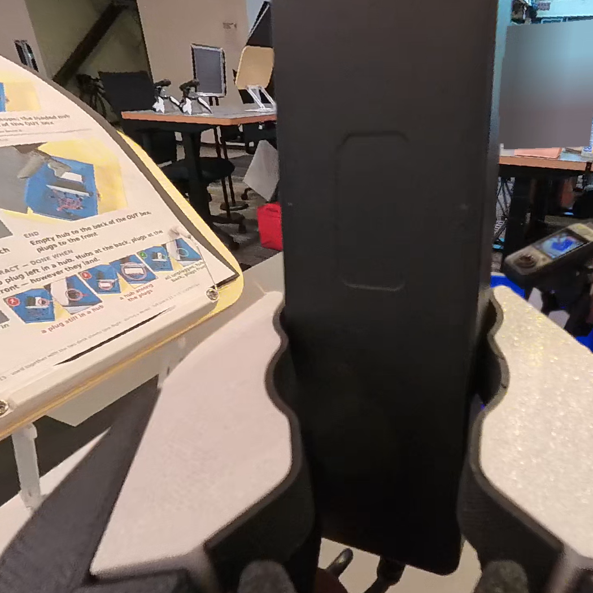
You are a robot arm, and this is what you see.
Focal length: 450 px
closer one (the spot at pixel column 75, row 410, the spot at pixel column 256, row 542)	the spot at pixel column 256, row 542
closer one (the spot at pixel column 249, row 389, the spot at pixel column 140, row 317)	the spot at pixel column 249, row 389
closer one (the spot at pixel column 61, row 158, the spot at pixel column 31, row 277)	the spot at pixel column 31, row 277
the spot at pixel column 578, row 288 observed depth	47 centimetres
